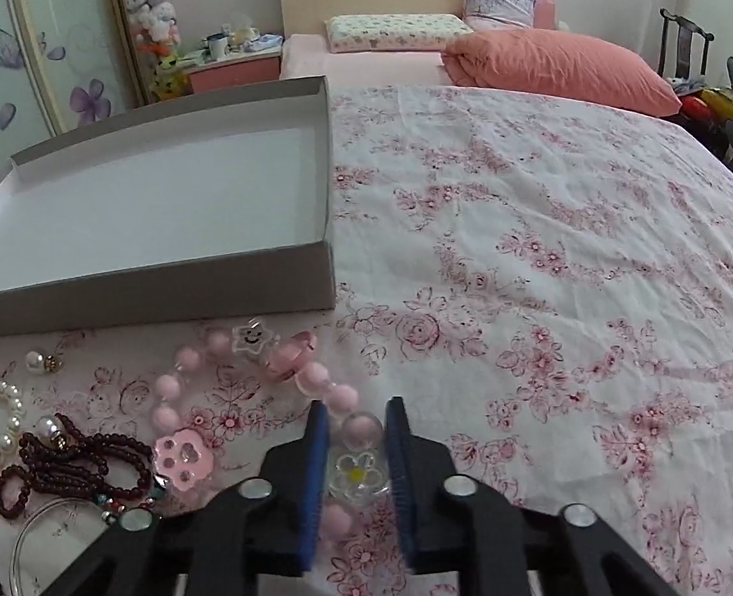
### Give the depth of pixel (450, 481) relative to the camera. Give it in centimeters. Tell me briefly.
Pixel (450, 481) sits 7.6 centimeters from the camera.

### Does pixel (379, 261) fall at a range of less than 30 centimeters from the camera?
yes

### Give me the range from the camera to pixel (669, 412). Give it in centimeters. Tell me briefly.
The camera is separated from pixel (669, 412) by 12.0 centimeters.

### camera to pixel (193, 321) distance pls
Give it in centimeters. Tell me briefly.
The z-distance from the camera to pixel (193, 321) is 15.7 centimeters.

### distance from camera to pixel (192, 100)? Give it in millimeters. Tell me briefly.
Along the camera's viewing axis, pixel (192, 100) is 268 millimeters out.

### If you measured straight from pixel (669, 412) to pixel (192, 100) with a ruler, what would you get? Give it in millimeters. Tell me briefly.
As the crow flies, pixel (669, 412) to pixel (192, 100) is 364 millimeters.

